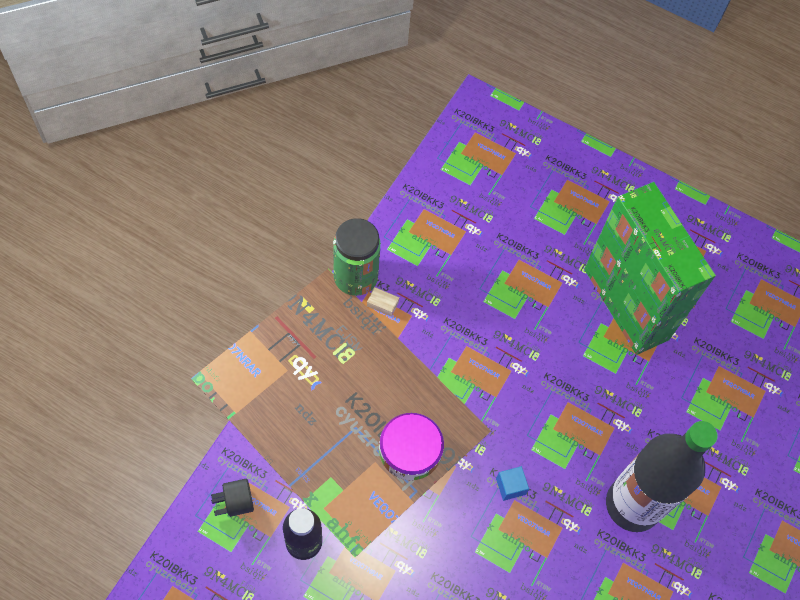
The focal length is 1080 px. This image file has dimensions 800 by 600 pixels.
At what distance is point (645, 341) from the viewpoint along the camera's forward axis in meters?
1.485

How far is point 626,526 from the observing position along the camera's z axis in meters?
1.413

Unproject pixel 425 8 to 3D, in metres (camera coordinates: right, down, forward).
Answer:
(0.062, -0.706, 2.622)

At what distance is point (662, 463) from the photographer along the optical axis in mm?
1239

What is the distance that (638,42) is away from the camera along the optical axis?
2613 millimetres

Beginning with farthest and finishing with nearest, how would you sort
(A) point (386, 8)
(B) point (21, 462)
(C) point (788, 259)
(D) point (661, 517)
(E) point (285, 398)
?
1. (A) point (386, 8)
2. (B) point (21, 462)
3. (C) point (788, 259)
4. (E) point (285, 398)
5. (D) point (661, 517)

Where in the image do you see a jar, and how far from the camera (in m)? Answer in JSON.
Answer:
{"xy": [356, 256], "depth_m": 1.436}

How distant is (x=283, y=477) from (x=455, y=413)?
0.248 metres

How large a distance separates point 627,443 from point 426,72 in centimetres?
131.5

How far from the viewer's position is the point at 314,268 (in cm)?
231.1

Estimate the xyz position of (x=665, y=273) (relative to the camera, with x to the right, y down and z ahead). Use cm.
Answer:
(33.2, -3.3, 135.5)

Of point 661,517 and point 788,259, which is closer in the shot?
point 661,517

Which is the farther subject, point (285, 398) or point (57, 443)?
point (57, 443)

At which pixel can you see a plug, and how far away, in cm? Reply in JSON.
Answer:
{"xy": [234, 498], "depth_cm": 137.3}

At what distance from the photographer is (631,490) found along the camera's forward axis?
1324 mm

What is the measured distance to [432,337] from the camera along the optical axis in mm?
1527

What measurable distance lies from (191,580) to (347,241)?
480 millimetres

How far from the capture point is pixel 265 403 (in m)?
1.471

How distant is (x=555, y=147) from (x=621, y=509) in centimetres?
58.2
